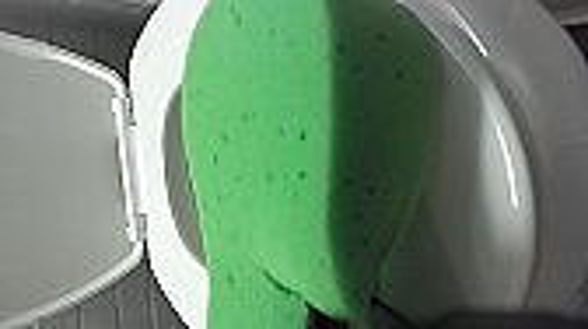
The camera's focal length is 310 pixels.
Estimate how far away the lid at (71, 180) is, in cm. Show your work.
Real span ≈ 32.9 cm
Edge pixels: (71, 54), (71, 302)
Apparent span = 302 − 54 = 248 px
Depth = focal length × real span ÷ apparent span = 310 × 32.9 ÷ 248 = 41.1 cm
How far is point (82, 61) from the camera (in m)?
0.402
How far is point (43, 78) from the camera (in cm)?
39.0
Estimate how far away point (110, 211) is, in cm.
43.2
